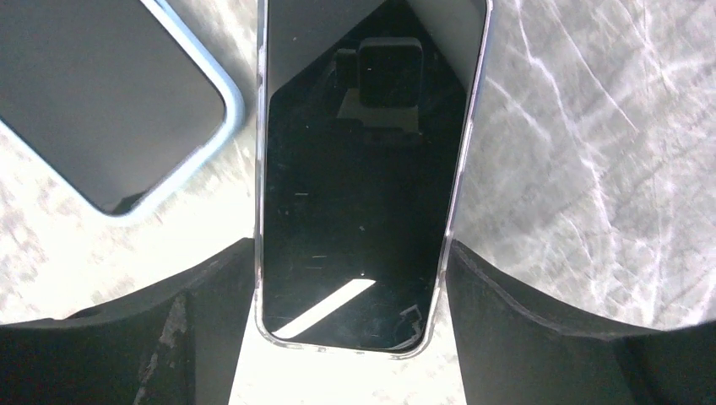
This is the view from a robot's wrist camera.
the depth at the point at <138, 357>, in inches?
Approx. 2.7 in.
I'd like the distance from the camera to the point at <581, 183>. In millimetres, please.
Approx. 142 mm.
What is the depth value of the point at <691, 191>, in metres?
Approx. 0.142 m.
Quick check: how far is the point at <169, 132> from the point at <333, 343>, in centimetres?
Approx. 10.0 cm.
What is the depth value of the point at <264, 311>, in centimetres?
Approx. 14.1 cm.
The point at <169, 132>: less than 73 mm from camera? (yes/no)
No.
